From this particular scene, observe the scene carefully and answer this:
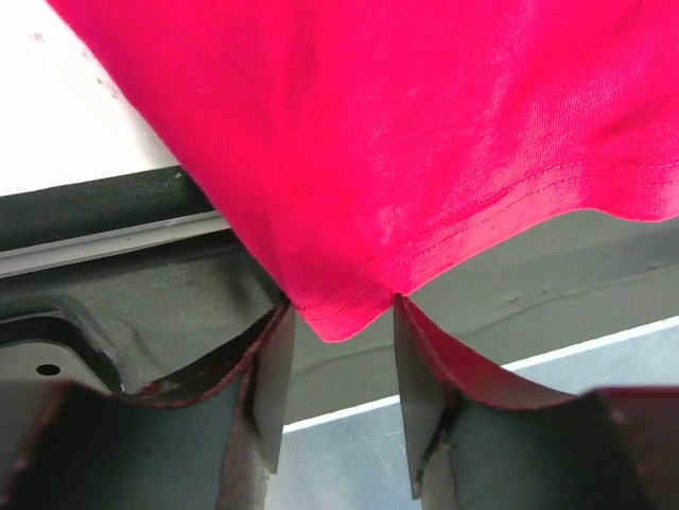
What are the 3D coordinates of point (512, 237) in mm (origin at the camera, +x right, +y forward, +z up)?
(62, 154, 7)

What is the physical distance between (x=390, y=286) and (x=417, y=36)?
76 millimetres

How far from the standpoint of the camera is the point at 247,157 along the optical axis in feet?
0.335

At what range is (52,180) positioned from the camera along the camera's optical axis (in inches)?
3.90

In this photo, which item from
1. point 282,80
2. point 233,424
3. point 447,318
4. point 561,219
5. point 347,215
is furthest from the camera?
point 447,318

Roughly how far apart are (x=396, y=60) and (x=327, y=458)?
23.1 centimetres

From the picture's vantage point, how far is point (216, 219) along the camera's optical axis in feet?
0.393

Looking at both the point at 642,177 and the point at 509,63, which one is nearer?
the point at 509,63

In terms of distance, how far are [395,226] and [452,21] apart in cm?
5.6

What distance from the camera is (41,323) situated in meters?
0.125

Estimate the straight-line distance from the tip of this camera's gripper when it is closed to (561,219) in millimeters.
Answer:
89

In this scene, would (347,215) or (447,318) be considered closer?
(347,215)

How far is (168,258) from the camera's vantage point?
0.405ft

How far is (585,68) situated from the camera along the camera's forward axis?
4.31 inches

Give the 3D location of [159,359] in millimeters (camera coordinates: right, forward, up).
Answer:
(-67, 149, -37)

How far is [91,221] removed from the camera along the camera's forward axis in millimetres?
110

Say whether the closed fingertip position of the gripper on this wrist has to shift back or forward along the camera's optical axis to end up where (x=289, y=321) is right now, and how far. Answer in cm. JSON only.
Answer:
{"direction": "back", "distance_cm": 2.0}

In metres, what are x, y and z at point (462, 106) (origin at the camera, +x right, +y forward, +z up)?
(0.030, 0.107, 0.039)

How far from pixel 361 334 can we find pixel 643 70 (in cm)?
12.3

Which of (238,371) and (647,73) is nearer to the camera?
(238,371)

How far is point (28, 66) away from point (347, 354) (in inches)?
5.44

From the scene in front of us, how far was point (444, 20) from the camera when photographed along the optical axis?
0.093 m

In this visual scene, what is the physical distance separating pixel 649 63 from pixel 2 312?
0.194m

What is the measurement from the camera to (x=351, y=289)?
137 millimetres

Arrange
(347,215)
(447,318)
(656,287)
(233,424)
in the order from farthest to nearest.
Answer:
(656,287), (447,318), (347,215), (233,424)

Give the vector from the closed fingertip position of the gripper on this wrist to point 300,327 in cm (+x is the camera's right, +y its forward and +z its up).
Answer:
(-1.5, 0.7, -0.8)

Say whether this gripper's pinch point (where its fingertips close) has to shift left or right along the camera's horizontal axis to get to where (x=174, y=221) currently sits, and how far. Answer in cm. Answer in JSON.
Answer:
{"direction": "left", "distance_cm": 4.6}
